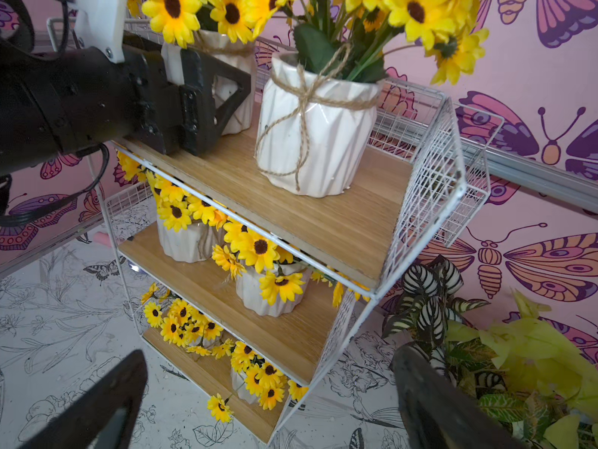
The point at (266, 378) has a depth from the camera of 34 cm.
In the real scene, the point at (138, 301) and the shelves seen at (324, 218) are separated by 52 cm, point to point.
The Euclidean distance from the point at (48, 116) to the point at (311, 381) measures 29 cm.
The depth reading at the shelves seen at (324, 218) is 19 cm.
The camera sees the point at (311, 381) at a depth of 26 cm.
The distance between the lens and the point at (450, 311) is 41 cm.
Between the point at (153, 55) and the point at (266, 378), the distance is 35 cm.
